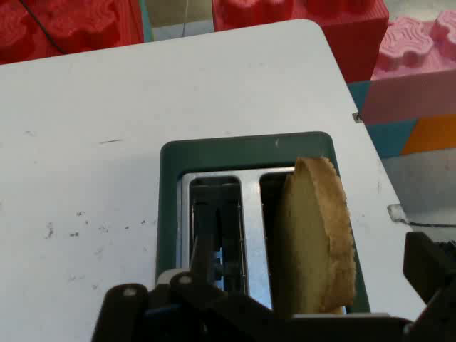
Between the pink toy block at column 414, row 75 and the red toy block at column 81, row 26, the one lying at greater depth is the pink toy block.
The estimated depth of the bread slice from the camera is 0.23 meters.
